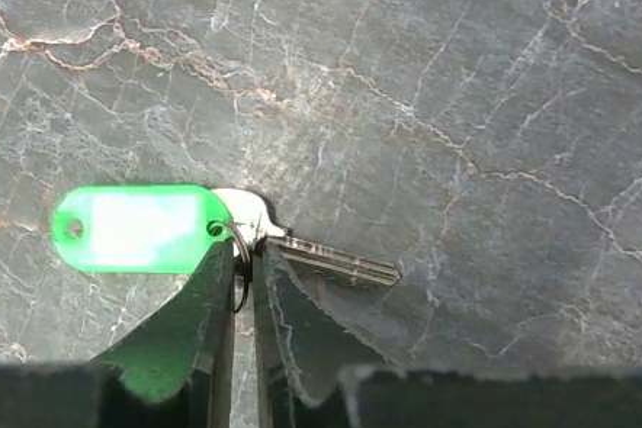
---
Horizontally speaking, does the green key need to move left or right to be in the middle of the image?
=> right
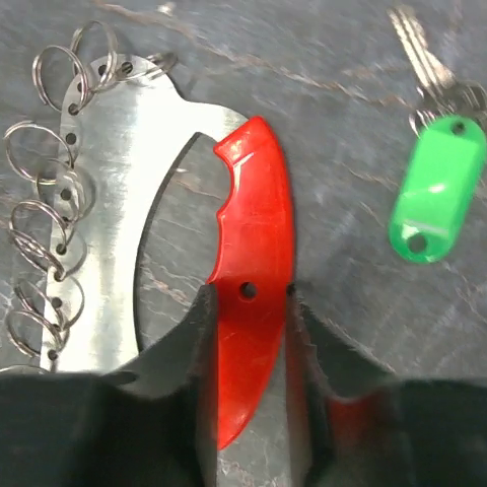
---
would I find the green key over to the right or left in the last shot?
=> right
